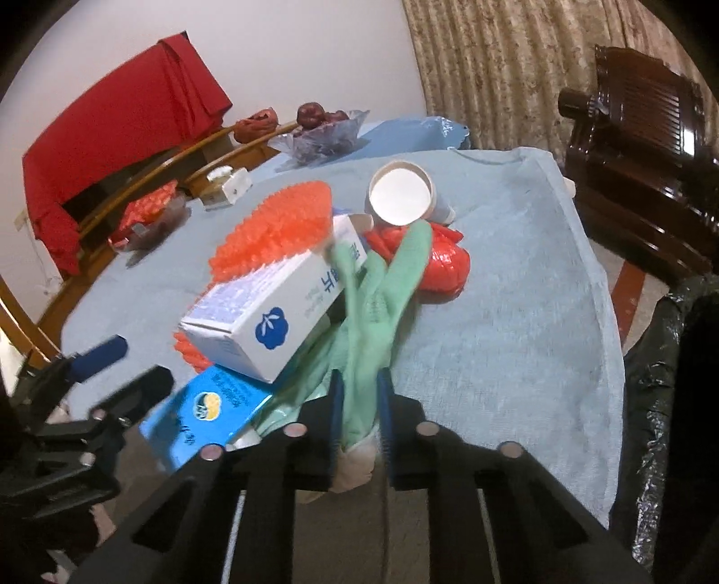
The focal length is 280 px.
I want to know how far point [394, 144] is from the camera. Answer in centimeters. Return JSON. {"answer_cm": 56.5}
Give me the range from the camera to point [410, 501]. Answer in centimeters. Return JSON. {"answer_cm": 10.5}
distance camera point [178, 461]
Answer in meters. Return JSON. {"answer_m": 0.108}
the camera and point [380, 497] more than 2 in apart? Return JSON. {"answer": true}
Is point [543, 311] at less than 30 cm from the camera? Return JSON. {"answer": true}
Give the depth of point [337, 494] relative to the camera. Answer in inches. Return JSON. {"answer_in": 4.6}
